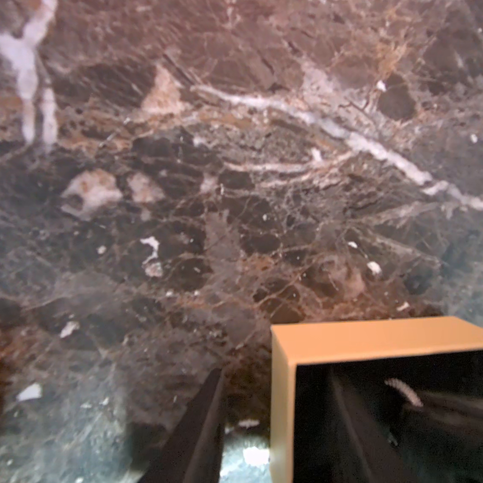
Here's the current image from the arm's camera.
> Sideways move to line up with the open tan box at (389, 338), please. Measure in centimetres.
3.8 cm right.
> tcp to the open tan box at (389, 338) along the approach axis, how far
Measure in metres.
About 0.006 m.
